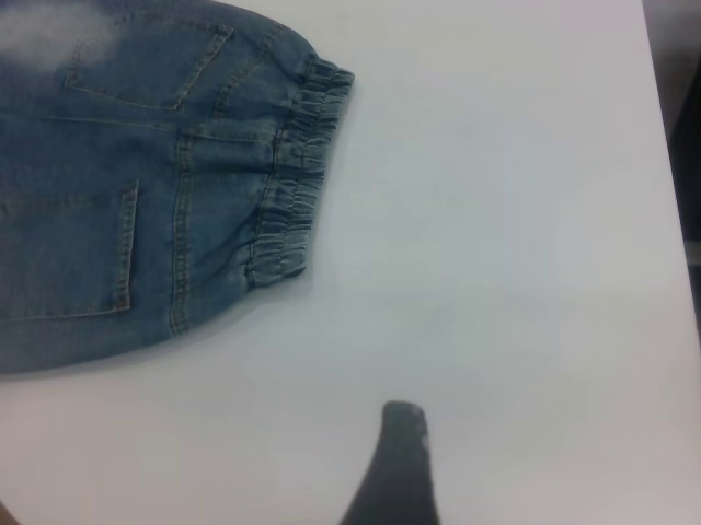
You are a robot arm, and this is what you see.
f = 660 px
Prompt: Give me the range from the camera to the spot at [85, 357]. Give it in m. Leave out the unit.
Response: 0.452

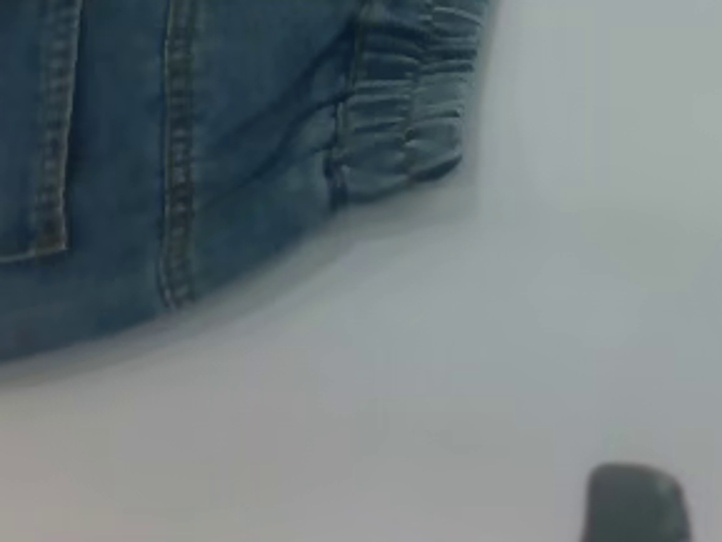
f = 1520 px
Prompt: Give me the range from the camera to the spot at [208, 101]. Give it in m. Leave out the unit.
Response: 0.502

